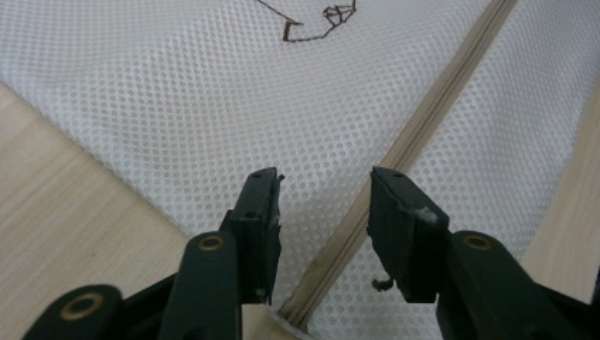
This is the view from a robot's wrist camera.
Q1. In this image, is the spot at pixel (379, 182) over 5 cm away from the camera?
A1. Yes.

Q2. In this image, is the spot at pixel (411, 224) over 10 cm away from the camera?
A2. No.

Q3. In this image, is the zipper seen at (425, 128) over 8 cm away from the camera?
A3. Yes.

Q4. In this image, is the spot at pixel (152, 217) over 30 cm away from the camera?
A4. No.

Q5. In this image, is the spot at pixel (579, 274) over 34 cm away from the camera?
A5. No.

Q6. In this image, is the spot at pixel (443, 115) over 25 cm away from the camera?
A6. No.

